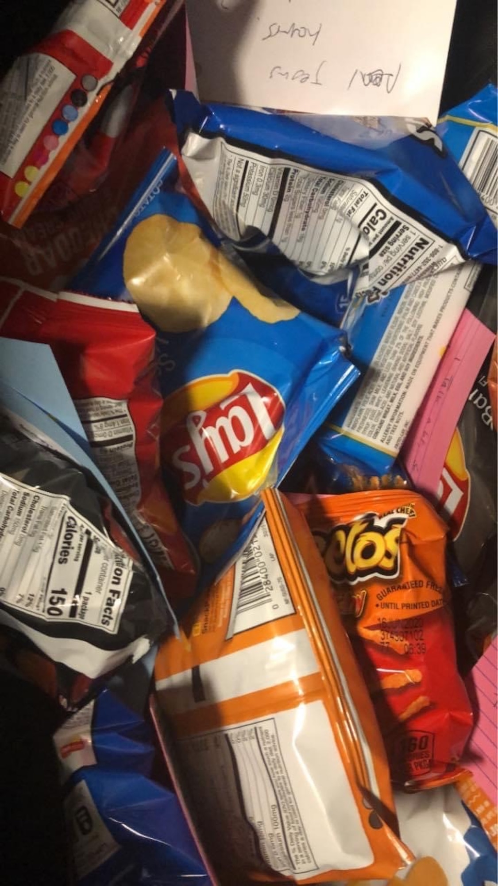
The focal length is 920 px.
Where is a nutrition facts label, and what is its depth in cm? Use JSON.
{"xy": [318, 217], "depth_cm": 39.9}
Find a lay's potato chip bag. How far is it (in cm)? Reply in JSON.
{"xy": [218, 369], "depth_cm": 40.6}
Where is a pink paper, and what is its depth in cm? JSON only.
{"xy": [445, 403], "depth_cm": 43.2}
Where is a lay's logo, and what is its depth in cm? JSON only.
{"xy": [221, 435], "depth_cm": 40.6}
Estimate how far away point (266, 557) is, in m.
0.38
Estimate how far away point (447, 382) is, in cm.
42.9
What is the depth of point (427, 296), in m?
0.41
